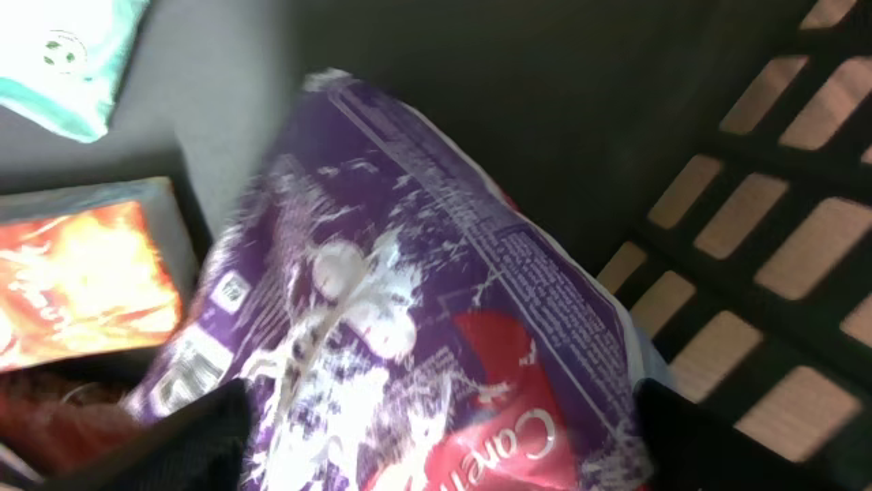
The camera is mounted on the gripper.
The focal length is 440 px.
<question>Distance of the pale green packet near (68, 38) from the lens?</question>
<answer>0.116 metres</answer>
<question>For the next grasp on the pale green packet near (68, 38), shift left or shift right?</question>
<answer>Left</answer>
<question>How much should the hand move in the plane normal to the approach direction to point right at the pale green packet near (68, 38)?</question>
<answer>0.098 metres to the left; 0.070 metres up</answer>
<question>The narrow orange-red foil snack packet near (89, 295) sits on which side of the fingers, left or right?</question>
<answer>Left</answer>
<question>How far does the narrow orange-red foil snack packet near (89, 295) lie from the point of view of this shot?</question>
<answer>0.135 metres</answer>
